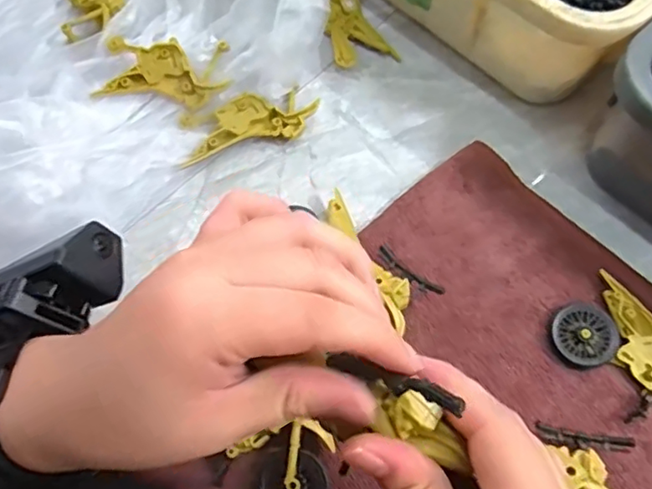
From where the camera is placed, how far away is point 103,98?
42.5 cm

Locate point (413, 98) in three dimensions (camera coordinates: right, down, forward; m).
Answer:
(0.065, -0.110, 0.440)

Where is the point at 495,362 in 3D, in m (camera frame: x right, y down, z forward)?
(0.101, 0.071, 0.356)

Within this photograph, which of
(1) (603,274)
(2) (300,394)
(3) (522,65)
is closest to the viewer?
(2) (300,394)

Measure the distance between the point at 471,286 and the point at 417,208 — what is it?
0.061m

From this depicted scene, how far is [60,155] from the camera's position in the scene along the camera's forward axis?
0.365 meters

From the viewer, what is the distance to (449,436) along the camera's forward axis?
20.0cm

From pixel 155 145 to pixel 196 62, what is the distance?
70 millimetres

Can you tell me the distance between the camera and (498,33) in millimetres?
399

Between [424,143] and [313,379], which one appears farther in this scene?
[424,143]

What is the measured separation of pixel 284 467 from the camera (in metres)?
0.316

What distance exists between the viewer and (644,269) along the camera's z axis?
385 mm

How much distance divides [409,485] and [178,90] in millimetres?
330

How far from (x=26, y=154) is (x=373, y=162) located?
22.9cm

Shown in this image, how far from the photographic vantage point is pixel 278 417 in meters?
0.190

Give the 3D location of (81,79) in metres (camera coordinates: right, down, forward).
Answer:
(-0.182, -0.122, 0.420)

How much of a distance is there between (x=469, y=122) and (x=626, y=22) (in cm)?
11.4

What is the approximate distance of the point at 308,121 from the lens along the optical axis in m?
0.426

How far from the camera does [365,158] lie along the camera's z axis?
41.7 cm

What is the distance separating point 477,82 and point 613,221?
0.139 metres

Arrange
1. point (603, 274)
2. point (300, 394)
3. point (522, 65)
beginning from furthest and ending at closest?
1. point (522, 65)
2. point (603, 274)
3. point (300, 394)

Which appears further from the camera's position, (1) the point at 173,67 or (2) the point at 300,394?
(1) the point at 173,67
